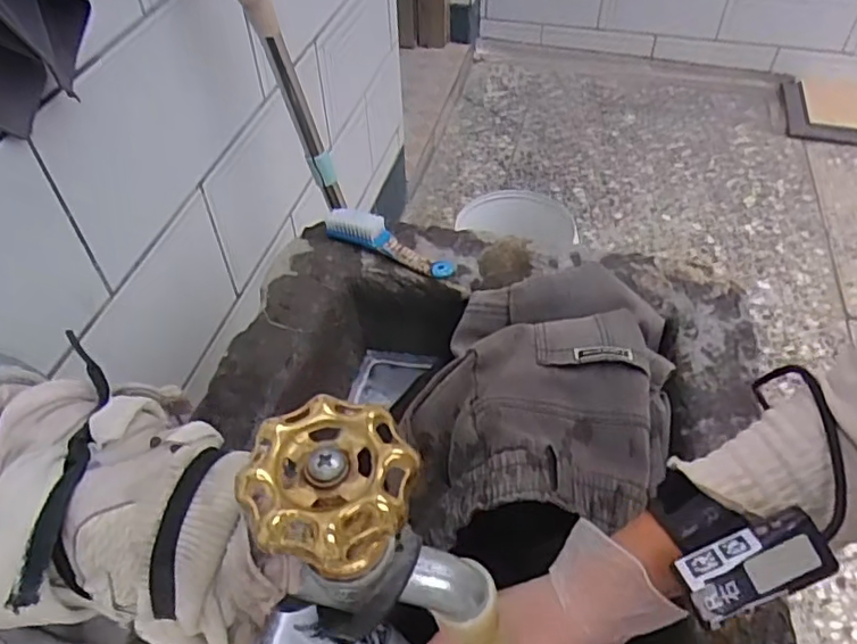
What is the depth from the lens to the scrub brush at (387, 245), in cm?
70.6
